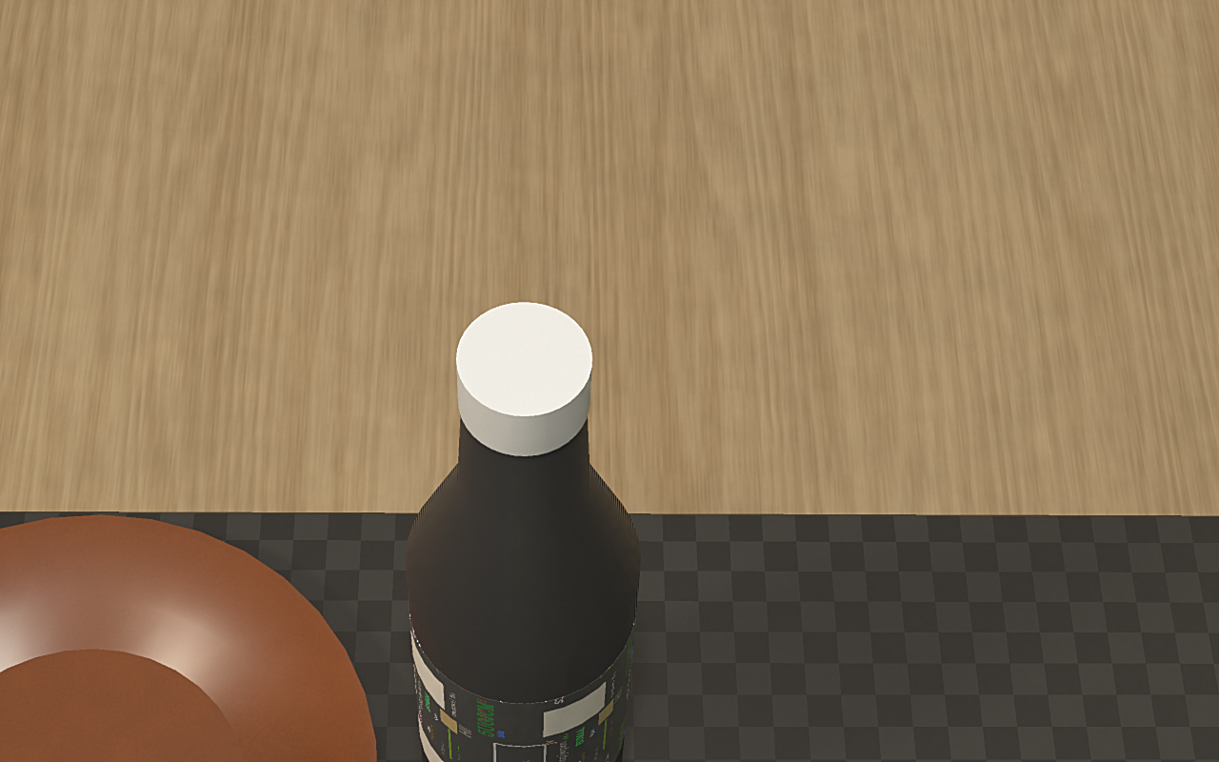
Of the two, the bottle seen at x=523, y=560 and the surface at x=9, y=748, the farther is the surface at x=9, y=748.
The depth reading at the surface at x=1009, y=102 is 78.7 inches.
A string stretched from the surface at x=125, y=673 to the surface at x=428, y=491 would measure 41.8 inches.
